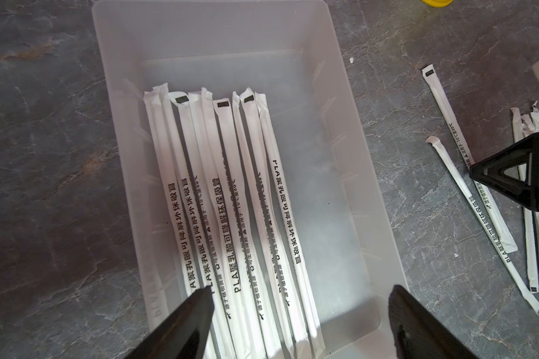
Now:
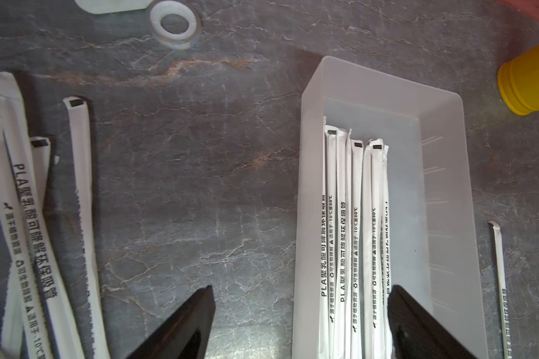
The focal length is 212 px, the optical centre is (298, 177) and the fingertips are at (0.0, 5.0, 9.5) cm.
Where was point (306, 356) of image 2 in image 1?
out of view
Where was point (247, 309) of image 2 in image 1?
[121, 339]
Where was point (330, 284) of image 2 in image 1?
[218, 277]
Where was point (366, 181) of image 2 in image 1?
[241, 144]
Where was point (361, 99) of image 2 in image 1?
[214, 48]
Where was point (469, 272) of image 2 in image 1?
[378, 209]
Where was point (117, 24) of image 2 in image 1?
out of view
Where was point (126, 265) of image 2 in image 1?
out of view
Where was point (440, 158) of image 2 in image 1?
[329, 87]
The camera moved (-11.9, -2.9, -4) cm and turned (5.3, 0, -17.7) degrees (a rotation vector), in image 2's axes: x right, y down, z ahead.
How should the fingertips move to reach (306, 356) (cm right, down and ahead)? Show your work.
In image 1: out of view, so can't triangulate
Depth by eye ≈ 16.4 cm
Right of the camera ≈ 0.6 cm
Down from the camera ≈ 13.0 cm
From the fingertips = (right, down, depth) - fingertips = (0.6, 13.0, 16.4) - (0.0, 5.0, 9.5) = (0.6, 8.0, 6.9) cm
Is that point where the fingertips would close? no
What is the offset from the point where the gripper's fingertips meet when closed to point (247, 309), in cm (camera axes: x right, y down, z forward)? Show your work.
In image 1: (121, 339)
Lens distortion: small
Without the rotation = (121, 339) rotated by (-5.3, 0, 17.7) degrees = (63, 304)
Shift in x = 63 - 247 = -184 px
Pixels from centre = 63 - 298 = -235 px
Depth = (focal length × move right - pixels from centre × move ahead) / shift = (212 × (-11.9) - (-235) × (-4)) / (-184) = (-2522.8 - 940) / (-184) = -3462.8 / (-184) = 18.8 cm
Right of the camera ≈ -4.6 cm
Down from the camera ≈ 11.0 cm
From the fingertips = (right, down, depth) - fingertips = (-4.6, 11.0, 18.8) - (0.0, 5.0, 9.5) = (-4.6, 6.0, 9.3) cm
Is that point where the fingertips would close? no
